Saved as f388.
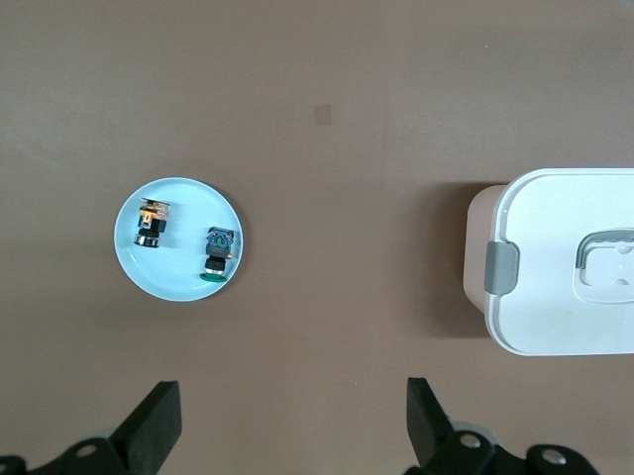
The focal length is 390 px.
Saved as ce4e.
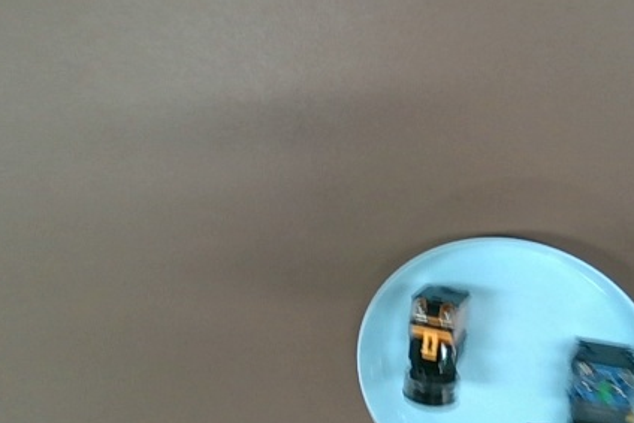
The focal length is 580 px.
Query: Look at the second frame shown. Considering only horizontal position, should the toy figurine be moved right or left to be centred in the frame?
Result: left
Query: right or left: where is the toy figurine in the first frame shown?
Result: left
